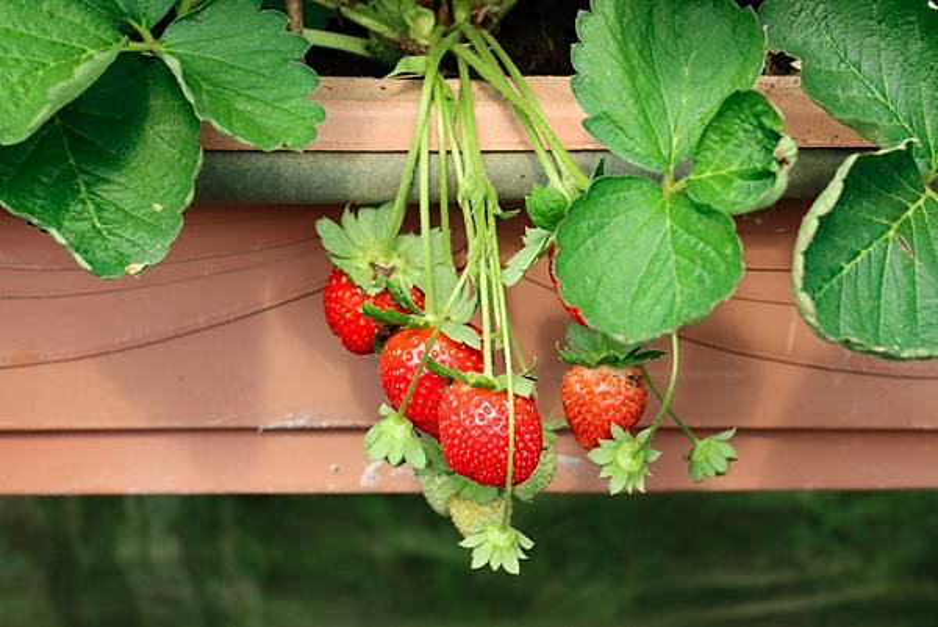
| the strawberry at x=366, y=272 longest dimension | 4.6 centimeters. |
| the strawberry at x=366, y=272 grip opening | 2.7 centimeters. |
